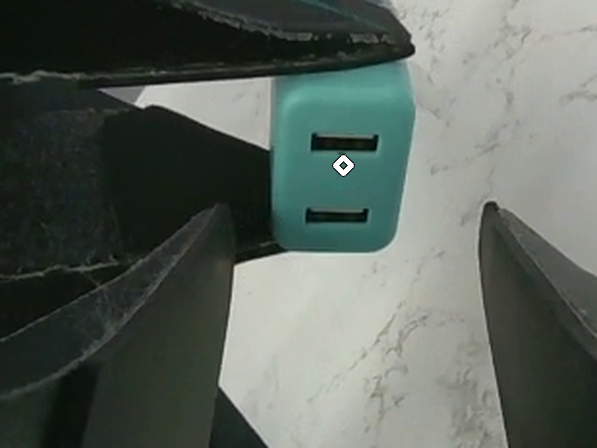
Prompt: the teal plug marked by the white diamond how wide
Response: 2.6 cm

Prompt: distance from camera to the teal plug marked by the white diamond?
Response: 14.3 cm

